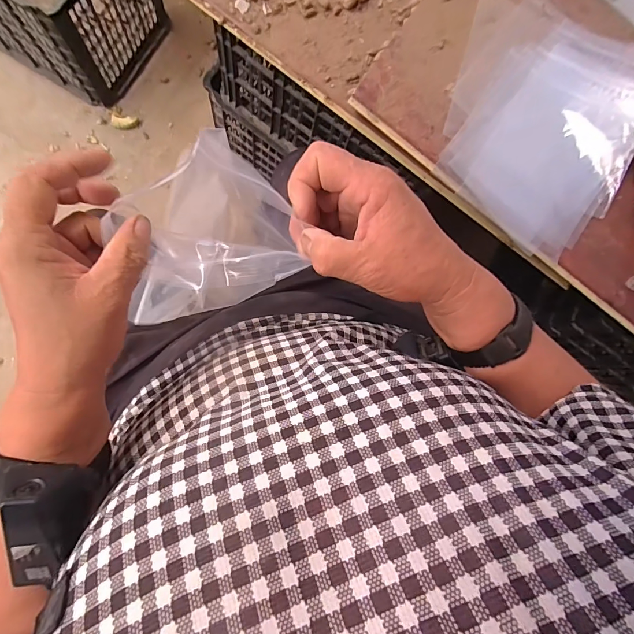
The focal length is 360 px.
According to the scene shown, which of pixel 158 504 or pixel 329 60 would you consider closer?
pixel 158 504

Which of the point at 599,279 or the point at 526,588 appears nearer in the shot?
the point at 526,588

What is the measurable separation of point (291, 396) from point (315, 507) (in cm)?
7.2

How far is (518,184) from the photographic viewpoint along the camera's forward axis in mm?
520

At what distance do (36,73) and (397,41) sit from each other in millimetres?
1032

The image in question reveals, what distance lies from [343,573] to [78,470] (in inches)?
6.21

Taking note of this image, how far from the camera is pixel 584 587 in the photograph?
0.418ft

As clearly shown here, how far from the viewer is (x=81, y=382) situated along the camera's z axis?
210mm

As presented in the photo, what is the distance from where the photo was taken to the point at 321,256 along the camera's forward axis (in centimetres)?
22.1

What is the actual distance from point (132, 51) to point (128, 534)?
1231 mm

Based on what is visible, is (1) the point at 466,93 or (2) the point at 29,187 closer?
(2) the point at 29,187

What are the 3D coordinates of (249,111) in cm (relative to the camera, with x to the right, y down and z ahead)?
(-13.6, -41.0, 75.9)

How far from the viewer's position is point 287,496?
16.6cm

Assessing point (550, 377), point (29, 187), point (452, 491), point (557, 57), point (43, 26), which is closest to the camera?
point (452, 491)

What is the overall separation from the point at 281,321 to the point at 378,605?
24.5cm

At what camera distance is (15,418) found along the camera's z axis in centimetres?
20.7

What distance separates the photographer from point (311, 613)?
13.4 centimetres

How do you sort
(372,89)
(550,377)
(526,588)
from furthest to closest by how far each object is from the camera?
1. (372,89)
2. (550,377)
3. (526,588)

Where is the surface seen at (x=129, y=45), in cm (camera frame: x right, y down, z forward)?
(-48.9, -70.1, 99.0)

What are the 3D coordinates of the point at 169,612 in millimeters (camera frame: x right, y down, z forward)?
(-61, 122, 140)

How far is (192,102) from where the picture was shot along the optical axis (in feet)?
3.474

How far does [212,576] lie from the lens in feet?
0.482

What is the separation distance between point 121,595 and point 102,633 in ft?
0.044
